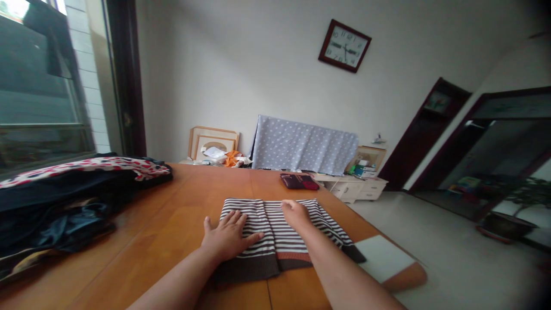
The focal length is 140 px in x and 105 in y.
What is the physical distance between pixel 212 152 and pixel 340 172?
1.667m

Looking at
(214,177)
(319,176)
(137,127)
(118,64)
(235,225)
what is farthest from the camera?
(319,176)

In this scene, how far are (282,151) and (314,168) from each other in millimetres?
559

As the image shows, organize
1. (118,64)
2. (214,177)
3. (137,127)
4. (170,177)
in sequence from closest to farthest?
(170,177) < (214,177) < (118,64) < (137,127)

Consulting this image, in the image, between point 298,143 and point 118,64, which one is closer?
point 118,64

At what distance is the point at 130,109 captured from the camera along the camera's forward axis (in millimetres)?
1076

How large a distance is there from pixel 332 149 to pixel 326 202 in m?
1.311

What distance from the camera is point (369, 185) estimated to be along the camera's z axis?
78.45 inches

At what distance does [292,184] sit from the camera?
2.427ft

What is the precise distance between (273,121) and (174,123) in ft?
3.462

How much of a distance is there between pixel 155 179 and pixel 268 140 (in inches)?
40.00

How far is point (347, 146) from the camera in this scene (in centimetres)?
179.4

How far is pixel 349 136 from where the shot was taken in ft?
5.544

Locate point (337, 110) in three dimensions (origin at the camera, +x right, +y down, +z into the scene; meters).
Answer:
(0.728, -0.783, 1.654)

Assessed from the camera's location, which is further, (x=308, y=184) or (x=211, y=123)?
(x=211, y=123)

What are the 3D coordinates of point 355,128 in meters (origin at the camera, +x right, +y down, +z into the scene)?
(1.079, -0.549, 1.879)

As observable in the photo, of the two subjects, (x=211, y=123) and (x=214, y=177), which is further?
(x=211, y=123)

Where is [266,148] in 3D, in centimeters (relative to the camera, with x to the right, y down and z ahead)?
(-11.0, -14.6, 148.9)

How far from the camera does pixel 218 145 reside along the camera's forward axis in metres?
1.542

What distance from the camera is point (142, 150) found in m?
1.291

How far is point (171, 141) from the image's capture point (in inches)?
59.00

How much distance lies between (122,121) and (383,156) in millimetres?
3370

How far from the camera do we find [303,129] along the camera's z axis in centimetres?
152.2
